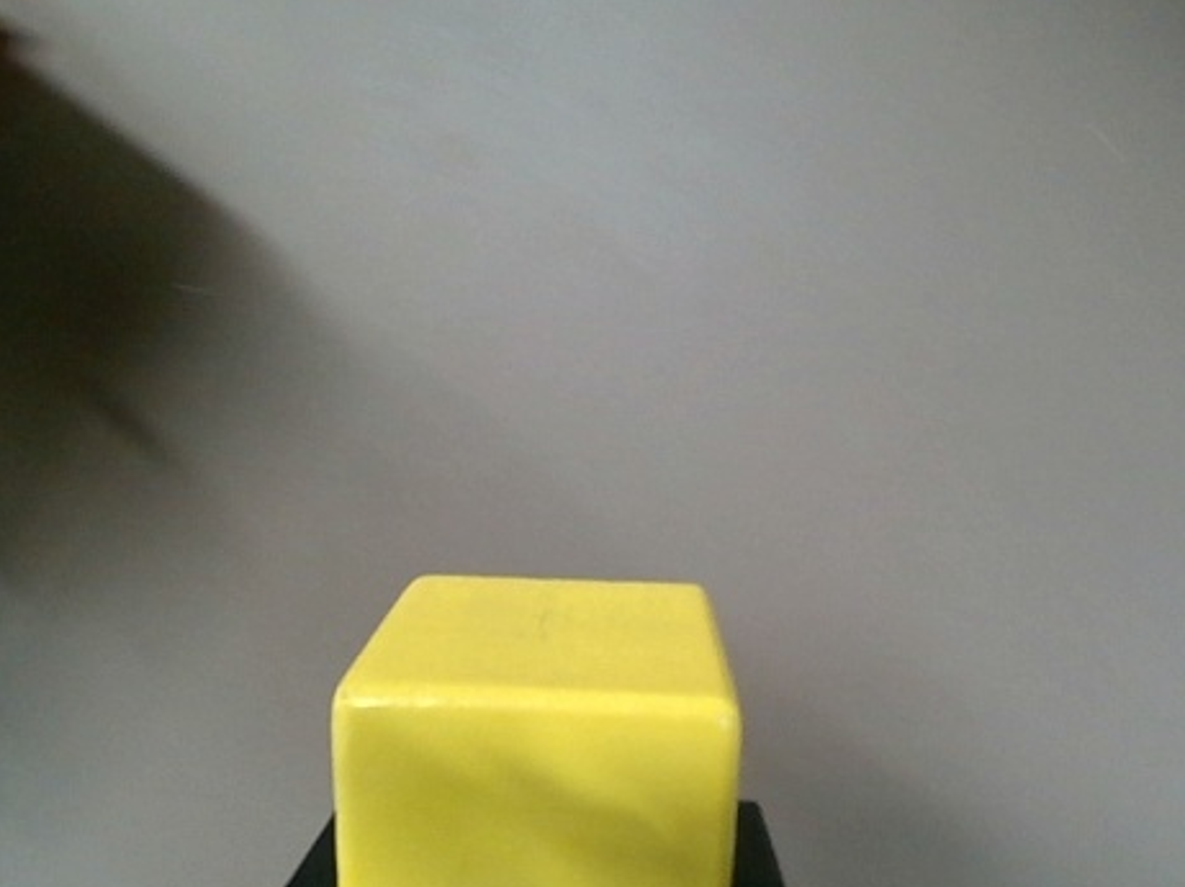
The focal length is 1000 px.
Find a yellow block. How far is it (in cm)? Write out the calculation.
Position in the image: (538, 734)
Endpoints: (338, 806), (733, 816)
Apparent span = √((733 - 338)² + (816 - 806)²) = 395 px
Physical span ≈ 4.9 cm
Depth = focal length × physical span / apparent span = 1000 × 4.9 / 395 = 12.4 cm
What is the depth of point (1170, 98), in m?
0.335
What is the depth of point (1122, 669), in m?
0.347
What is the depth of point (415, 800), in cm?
12.2
